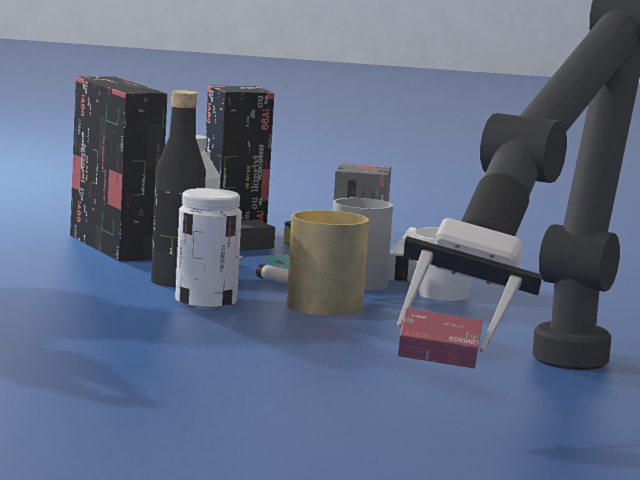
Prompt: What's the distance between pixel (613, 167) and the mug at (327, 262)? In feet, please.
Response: 1.2

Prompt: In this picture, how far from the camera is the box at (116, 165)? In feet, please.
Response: 7.9

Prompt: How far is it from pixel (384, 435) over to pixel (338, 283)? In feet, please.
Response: 1.5

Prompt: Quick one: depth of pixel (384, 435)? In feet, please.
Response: 5.7

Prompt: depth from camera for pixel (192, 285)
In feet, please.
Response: 7.1

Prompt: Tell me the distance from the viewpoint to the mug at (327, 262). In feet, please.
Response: 7.2

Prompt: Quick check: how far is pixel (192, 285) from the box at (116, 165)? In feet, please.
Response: 1.0

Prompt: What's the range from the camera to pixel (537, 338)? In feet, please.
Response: 6.7

